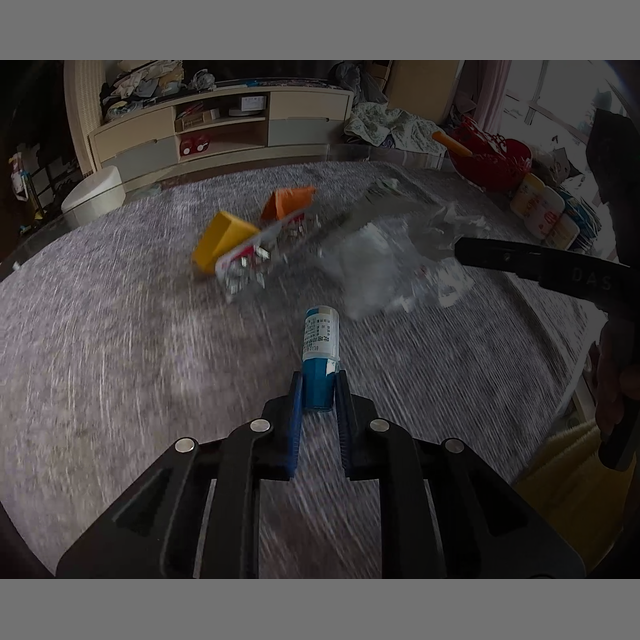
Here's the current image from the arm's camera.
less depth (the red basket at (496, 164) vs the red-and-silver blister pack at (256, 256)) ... the red-and-silver blister pack
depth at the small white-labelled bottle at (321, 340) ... 0.125 metres
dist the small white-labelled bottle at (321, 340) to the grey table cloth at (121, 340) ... 0.134 metres
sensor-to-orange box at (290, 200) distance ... 0.179 metres
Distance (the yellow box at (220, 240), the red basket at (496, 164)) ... 0.500 metres
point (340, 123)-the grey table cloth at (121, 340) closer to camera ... the grey table cloth at (121, 340)
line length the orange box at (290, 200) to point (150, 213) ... 0.161 metres
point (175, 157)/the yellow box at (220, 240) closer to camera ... the yellow box at (220, 240)
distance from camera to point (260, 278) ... 0.161 metres
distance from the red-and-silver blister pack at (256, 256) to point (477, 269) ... 0.205 metres
